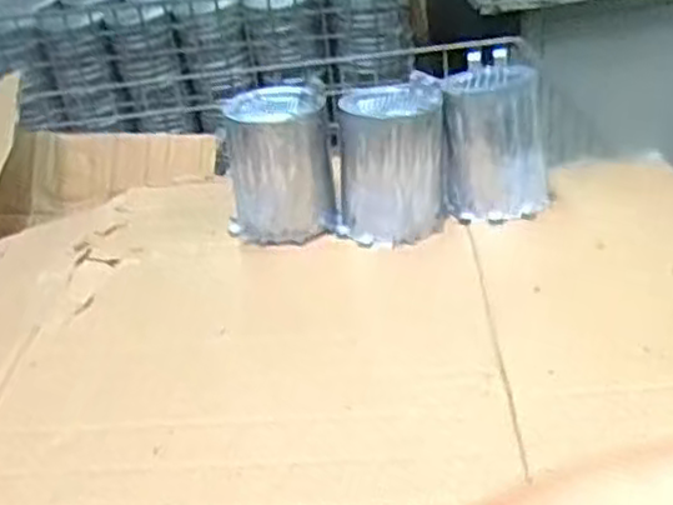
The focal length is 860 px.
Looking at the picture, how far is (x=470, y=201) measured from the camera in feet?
2.43

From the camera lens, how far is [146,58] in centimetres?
162.0

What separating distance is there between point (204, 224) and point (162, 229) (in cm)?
3.8

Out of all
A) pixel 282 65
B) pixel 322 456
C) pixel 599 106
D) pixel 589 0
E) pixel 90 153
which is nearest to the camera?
pixel 322 456

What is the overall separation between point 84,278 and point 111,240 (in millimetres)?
58

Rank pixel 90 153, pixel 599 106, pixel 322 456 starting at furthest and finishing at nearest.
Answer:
1. pixel 599 106
2. pixel 90 153
3. pixel 322 456

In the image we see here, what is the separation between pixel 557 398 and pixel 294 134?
0.970 feet

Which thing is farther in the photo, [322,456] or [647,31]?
[647,31]

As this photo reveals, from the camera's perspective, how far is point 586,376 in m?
0.56

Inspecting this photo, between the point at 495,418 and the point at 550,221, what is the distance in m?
0.24

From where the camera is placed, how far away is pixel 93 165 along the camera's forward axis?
48.95 inches

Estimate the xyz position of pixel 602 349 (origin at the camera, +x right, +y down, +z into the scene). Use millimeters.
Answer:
(177, 65, 574)

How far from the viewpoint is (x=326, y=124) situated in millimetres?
715

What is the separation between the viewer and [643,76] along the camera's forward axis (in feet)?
6.81

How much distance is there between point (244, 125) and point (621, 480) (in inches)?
19.01

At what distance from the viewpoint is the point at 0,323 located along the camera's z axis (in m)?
0.67

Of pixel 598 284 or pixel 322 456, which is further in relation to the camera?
pixel 598 284

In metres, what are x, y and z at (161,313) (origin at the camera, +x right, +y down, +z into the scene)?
(-0.133, 0.046, 0.654)

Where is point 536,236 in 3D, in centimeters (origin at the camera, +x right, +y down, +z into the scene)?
(16.2, -1.3, 69.9)

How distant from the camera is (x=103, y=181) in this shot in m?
1.25

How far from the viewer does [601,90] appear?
207.8 cm

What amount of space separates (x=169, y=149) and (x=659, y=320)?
2.752 feet

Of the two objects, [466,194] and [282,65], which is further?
[282,65]
